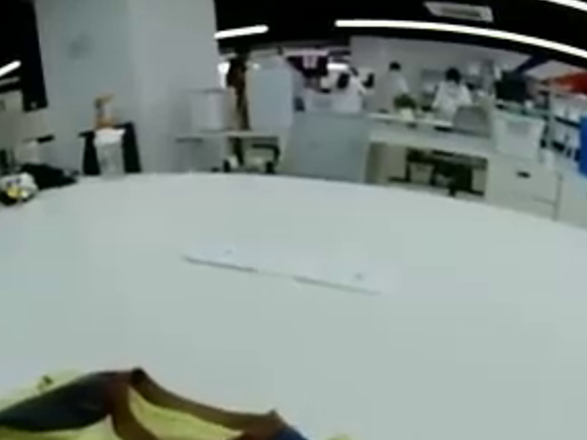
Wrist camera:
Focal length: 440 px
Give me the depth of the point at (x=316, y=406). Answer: roughly 12.8 in
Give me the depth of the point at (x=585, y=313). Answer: roughly 19.9 in
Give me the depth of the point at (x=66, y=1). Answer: roughly 110.7 in
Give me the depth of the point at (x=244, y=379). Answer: roughly 14.1 in
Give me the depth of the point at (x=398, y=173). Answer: roughly 177.4 in
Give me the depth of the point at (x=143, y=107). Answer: roughly 113.2 in
